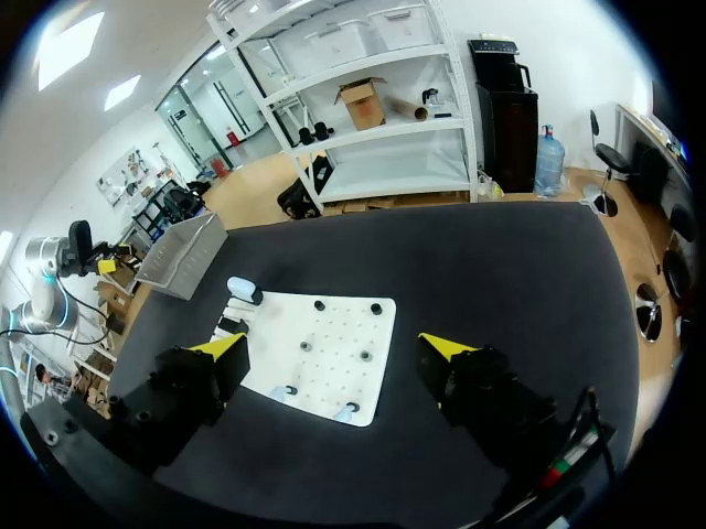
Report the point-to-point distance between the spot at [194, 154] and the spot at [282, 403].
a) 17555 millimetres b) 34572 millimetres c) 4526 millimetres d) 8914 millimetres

c) 4526 millimetres

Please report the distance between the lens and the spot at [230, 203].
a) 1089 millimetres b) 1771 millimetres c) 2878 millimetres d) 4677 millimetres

c) 2878 millimetres

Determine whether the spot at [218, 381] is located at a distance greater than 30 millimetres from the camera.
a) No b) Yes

b) Yes

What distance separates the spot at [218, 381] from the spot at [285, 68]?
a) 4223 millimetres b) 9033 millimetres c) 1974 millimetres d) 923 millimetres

c) 1974 millimetres

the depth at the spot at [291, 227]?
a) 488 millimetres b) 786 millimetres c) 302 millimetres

a) 488 millimetres

